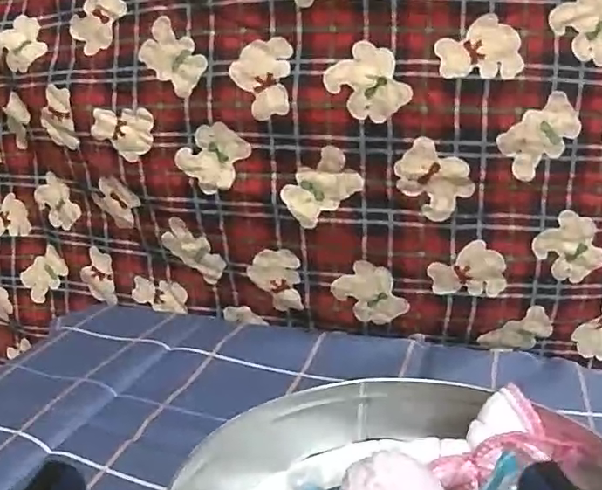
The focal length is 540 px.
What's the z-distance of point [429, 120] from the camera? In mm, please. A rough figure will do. Approx. 441 millimetres
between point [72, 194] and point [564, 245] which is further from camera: Point [72, 194]
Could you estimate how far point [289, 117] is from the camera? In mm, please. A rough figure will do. Approx. 470 millimetres
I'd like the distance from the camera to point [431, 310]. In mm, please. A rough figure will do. Approx. 506 millimetres
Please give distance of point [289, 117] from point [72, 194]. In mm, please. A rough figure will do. Approx. 291 millimetres
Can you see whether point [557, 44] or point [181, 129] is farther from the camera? Point [181, 129]
